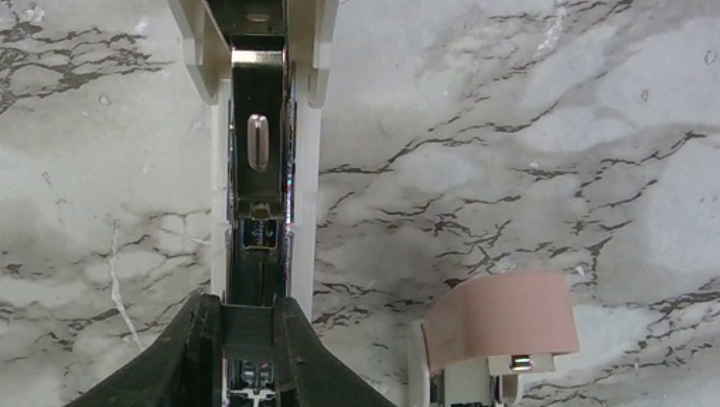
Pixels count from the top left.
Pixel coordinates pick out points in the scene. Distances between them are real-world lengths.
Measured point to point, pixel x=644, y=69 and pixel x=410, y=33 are 6.4 centimetres apart.
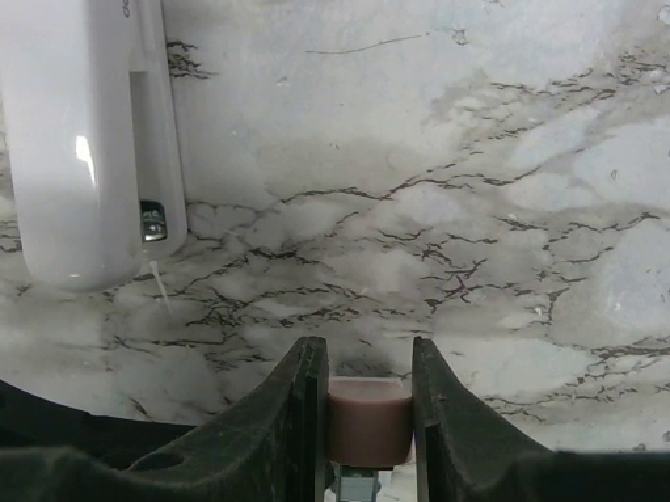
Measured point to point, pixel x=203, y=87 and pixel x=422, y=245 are 8.8 centimetres apart.
